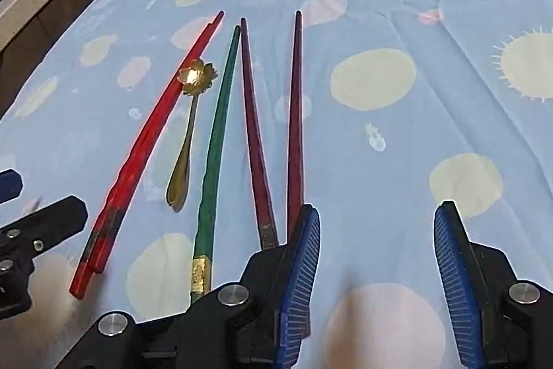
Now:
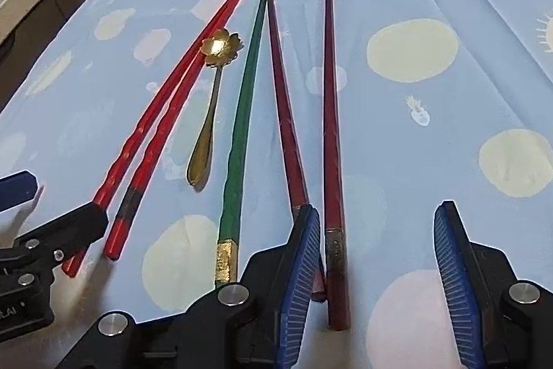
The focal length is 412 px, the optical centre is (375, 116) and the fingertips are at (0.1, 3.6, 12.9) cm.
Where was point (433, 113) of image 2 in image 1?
[389, 139]
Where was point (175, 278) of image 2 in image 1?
[156, 290]
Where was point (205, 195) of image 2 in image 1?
[183, 215]
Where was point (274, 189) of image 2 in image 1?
[243, 211]
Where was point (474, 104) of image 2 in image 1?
[428, 130]
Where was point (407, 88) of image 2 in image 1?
[367, 115]
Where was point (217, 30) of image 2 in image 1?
[193, 59]
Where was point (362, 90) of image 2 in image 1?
[325, 119]
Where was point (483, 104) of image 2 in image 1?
[437, 130]
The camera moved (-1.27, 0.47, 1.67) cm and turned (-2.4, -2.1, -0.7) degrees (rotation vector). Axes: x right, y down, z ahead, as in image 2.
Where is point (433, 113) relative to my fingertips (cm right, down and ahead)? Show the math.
Same point in image 1: (389, 139)
Lens distortion: small
Corrected for the turn = (389, 139) rotated by (2.4, 2.1, 0.7) degrees = (404, 122)
Disparity in x = 404 - 433 = -29 px
Pixels from centre = 404 - 375 = 29 px
Depth = (focal length * move right - pixels from centre * move ahead) / disparity = (412 * (-1.27) - 29 * 1.67) / (-29) = (-523.24 - 48.43) / (-29) = -571.67 / (-29) = 19.7 cm
Right of the camera = (x - centre x) * depth / focal length = (433 - 375) * 19.7 / 412 = 2.8 cm
Down from the camera = (y - centre y) * depth / focal length = (113 - 116) * 19.7 / 412 = -0.1 cm
From the fingertips = (right, down, depth) - fingertips = (2.8, -0.1, 19.7) - (0.1, 3.6, 12.9) = (2.7, -3.7, 6.8) cm
Is that point where the fingertips would close? no
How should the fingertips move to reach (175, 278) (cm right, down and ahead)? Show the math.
Same point in image 1: (156, 290)
Lens distortion: too large to triangulate
Depth ≈ 15.2 cm
Right of the camera ≈ -8.6 cm
Down from the camera ≈ 7.0 cm
From the fingertips = (right, down, depth) - fingertips = (-8.6, 7.0, 15.2) - (0.1, 3.6, 12.9) = (-8.7, 3.4, 2.3) cm
Is that point where the fingertips would close? no
